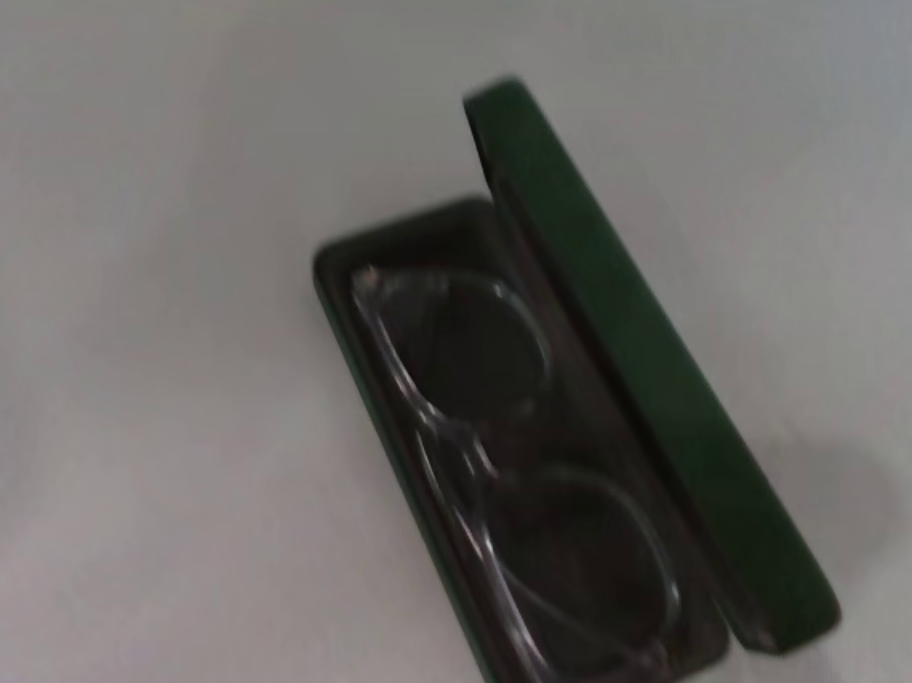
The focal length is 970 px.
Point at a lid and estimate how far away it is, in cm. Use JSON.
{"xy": [775, 595], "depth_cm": 20.8}
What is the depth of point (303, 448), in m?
0.284
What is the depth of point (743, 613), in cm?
22.4
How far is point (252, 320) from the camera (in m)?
0.301
